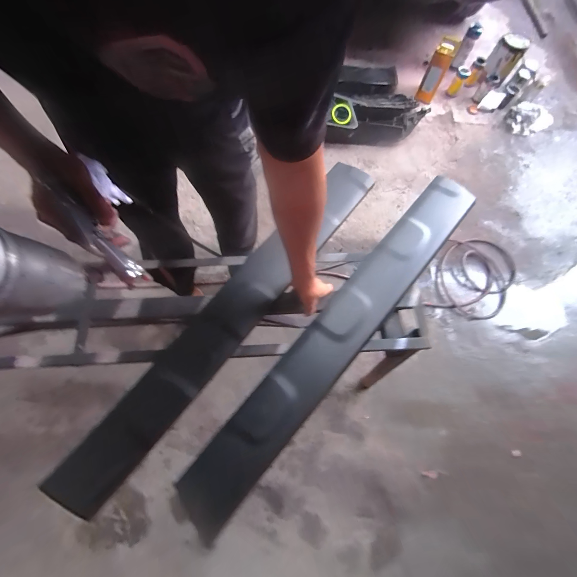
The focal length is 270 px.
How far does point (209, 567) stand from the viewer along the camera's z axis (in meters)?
0.869

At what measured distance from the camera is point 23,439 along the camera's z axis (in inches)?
38.40

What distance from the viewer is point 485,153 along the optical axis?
4.685 feet

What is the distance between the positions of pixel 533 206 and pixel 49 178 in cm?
193.1

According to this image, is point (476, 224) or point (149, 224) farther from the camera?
point (476, 224)

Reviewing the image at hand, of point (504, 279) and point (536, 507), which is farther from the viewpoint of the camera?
point (504, 279)

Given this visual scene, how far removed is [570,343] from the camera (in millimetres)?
1177

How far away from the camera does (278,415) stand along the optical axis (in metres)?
0.561

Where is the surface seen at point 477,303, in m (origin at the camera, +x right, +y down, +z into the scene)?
(0.865, 0.066, 1.218)

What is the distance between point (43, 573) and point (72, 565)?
8.0cm

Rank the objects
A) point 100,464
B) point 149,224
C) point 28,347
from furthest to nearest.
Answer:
point 28,347 > point 149,224 > point 100,464

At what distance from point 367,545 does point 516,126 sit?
2112 millimetres

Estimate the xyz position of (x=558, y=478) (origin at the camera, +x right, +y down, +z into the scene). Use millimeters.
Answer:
(939, 660, 926)

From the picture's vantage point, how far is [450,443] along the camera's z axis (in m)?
1.020

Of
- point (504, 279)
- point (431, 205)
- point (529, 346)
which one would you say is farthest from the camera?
point (504, 279)

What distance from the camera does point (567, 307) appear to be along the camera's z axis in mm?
1234

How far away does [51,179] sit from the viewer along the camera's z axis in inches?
11.81

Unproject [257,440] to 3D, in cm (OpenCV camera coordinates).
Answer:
(-6.4, 31.0, 54.4)

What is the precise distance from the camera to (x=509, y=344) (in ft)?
3.701

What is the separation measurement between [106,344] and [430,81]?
81.21 inches

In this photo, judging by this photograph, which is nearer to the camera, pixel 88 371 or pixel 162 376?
pixel 162 376

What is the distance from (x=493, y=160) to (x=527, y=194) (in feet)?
0.801

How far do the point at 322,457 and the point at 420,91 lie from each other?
1873mm
